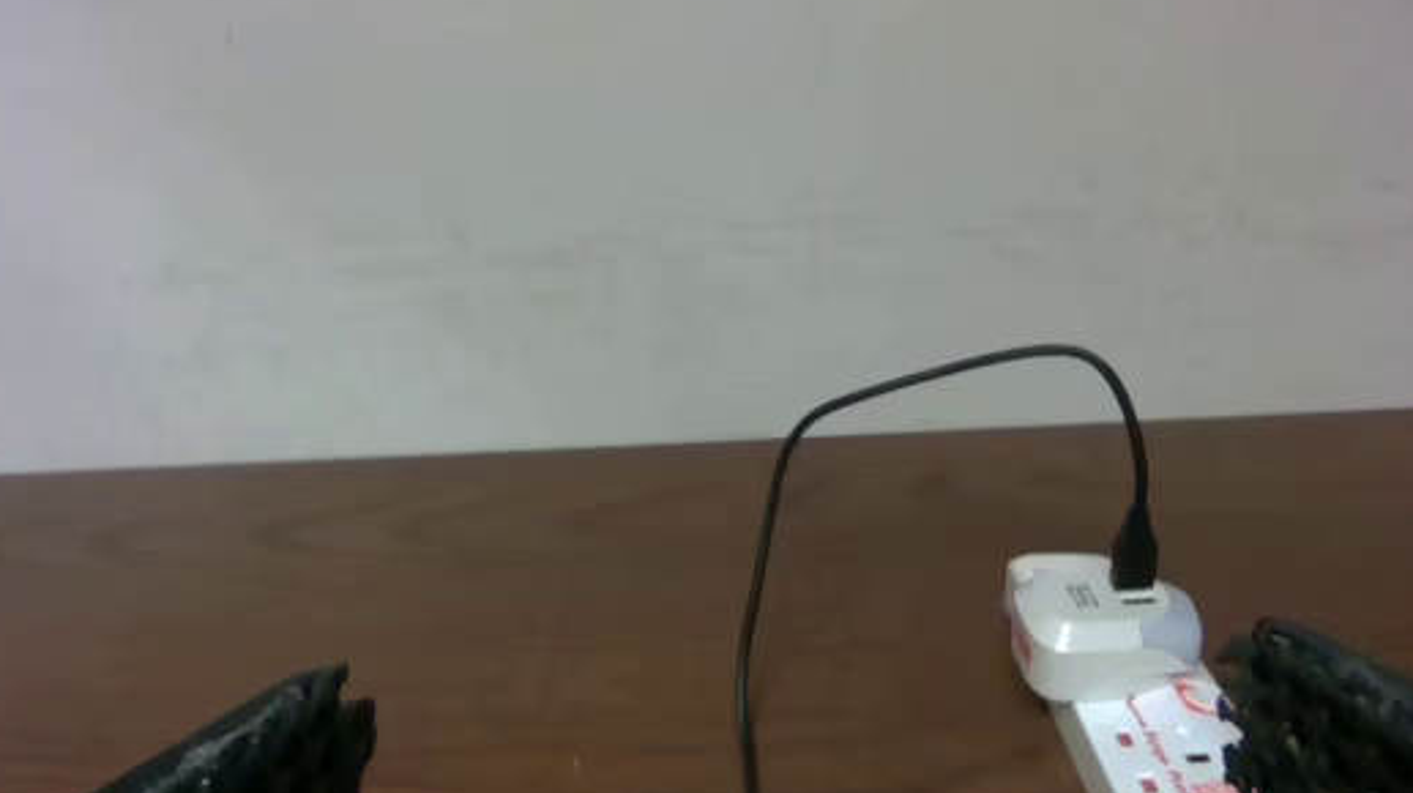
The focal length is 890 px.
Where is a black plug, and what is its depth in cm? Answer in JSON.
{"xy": [1138, 545], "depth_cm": 35.6}
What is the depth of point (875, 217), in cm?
58.5
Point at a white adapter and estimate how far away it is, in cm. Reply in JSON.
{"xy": [1108, 638], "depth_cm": 33.5}
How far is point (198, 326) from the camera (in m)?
0.614
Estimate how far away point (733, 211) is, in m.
0.582
